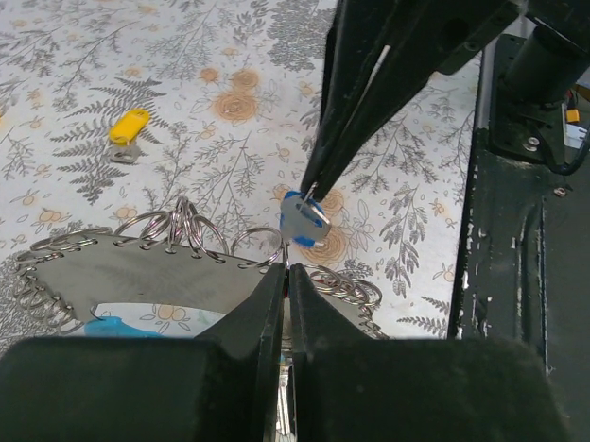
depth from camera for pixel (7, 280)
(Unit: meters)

0.264 m

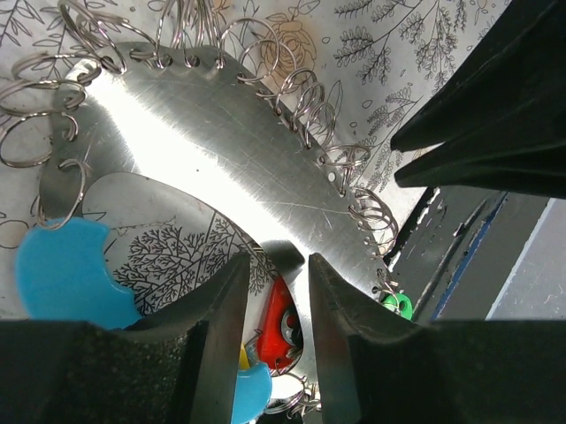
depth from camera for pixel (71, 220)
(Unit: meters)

0.110 m

